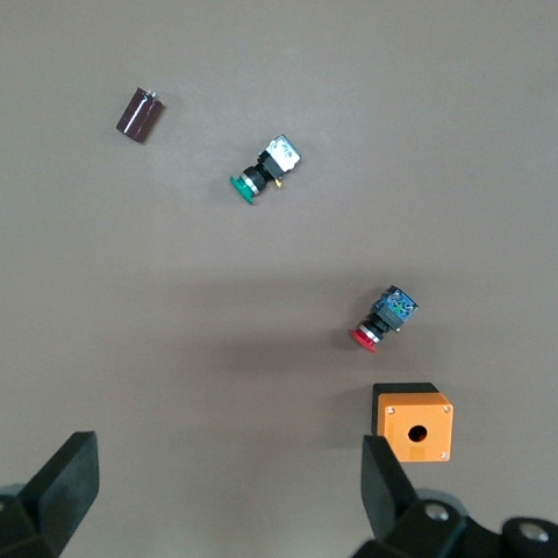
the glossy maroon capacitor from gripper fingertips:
42.2 centimeters
